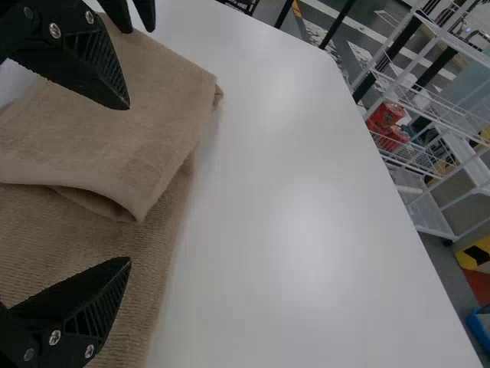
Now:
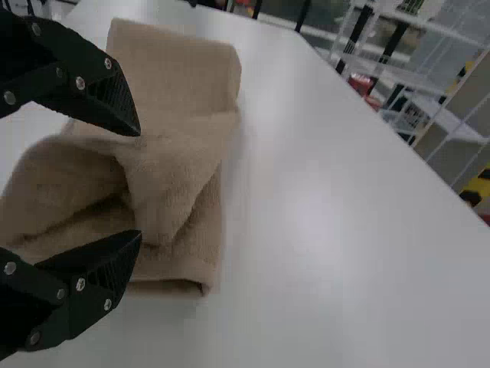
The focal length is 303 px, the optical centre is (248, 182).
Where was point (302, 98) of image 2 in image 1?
[320, 213]
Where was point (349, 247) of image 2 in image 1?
out of view
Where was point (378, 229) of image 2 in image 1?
out of view
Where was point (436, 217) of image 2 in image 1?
out of view
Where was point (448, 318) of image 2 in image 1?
out of view
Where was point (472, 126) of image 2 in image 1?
out of view
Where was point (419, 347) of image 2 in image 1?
out of view
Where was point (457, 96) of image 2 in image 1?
out of view
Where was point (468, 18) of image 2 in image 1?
out of view
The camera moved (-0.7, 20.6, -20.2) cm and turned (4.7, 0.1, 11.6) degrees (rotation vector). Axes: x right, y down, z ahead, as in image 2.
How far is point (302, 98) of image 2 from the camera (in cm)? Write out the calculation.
Same point in image 1: (320, 213)
Lens distortion: small
With the camera's turn undone = (320, 213) rotated by (-4.7, -0.1, -11.6) degrees = (327, 223)
Parallax in y = 223 - 98 = 125 px
Pixels from centre = 223 - 182 = 41 px
Depth = (focal length · move down - pixels from centre · move ahead) / parallax = (303 · 20.6 - 41 · (-20.2)) / 125 = (6241.8 - (-828.2)) / 125 = 7070 / 125 = 56.6 cm
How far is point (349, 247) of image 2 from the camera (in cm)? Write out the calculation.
Same point in image 1: out of view, so can't triangulate
Depth ≈ 29.7 cm
